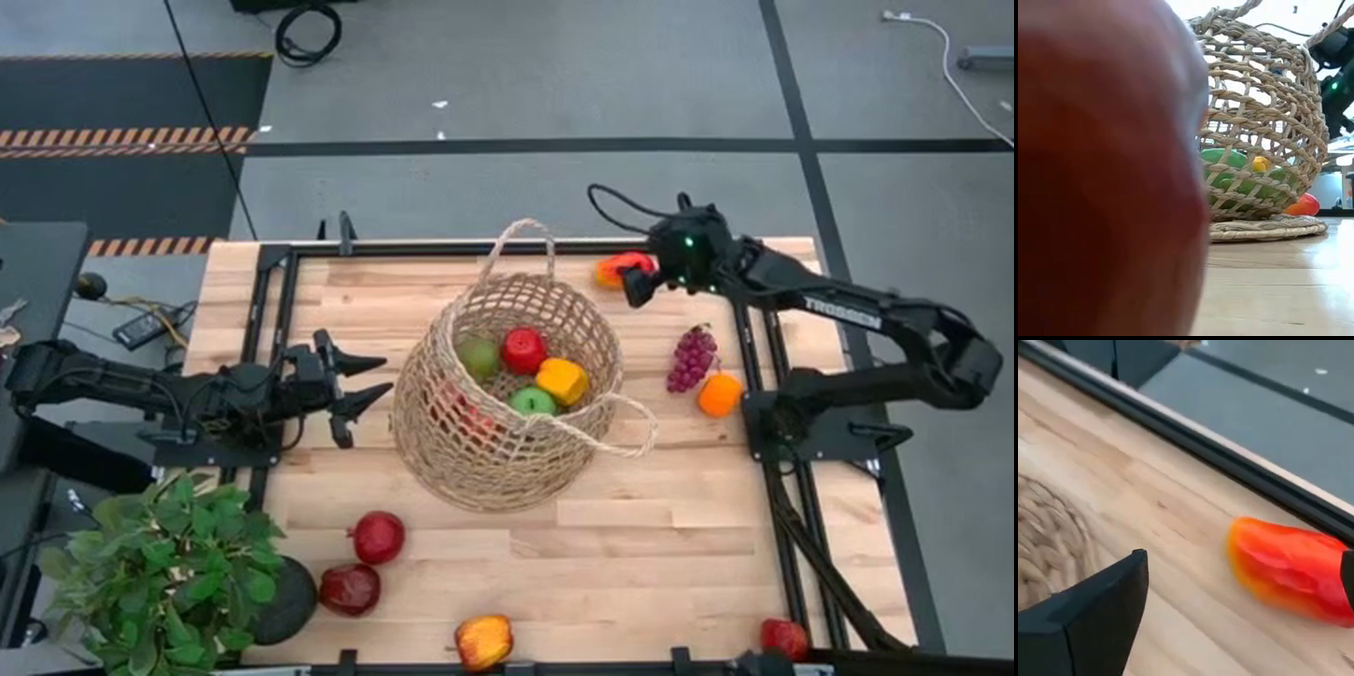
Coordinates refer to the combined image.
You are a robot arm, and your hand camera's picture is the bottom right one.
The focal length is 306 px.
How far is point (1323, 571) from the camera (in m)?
0.21
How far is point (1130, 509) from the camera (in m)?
0.32
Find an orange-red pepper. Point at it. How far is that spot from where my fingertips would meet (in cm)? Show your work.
Where the fingertips would meet: at (1251, 561), depth ≈ 10.9 cm
Orange-red pepper: at (1292, 570), depth ≈ 22.0 cm
Forward = object depth - fingertip depth = 22.0 - 10.9 = 11.1 cm
Right of the fingertips ≈ 4.1 cm
Down from the fingertips ≈ 2.5 cm
Total distance = √(forward² + right² + down²) = √(11.1² + 4.1² + 2.5²) = 12.1 cm
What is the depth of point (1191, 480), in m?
0.34
